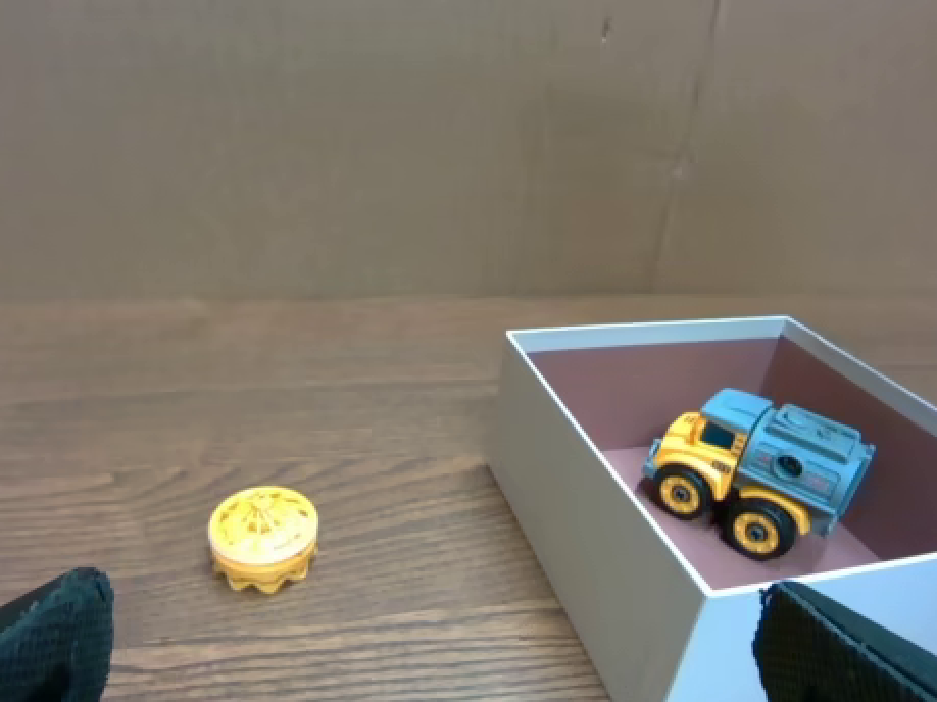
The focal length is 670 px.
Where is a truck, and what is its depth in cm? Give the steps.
Pixel: (756, 466)
Edge pixels: (720, 530), (789, 405)
Size in pixels = √((789 - 720)² + (530 - 405)²) = 143 px
Real size ≈ 7.7 cm
Distance from the camera = focal length · real size / size in pixels = 670 · 7.7 / 143 = 36.1 cm
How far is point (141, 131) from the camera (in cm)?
51.5
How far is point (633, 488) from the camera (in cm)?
39.9
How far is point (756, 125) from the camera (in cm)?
61.2
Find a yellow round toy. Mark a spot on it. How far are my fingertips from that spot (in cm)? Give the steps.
Where the fingertips would meet: at (431, 605), depth ≈ 9.5 cm
Yellow round toy: at (266, 519), depth ≈ 31.8 cm
Forward = object depth - fingertip depth = 31.8 - 9.5 = 22.3 cm
Right of the fingertips ≈ -8.2 cm
Down from the fingertips ≈ 3.8 cm
Straight-line distance = √(forward² + right² + down²) = √(22.3² + (-8.2)² + 3.8²) = 24.1 cm
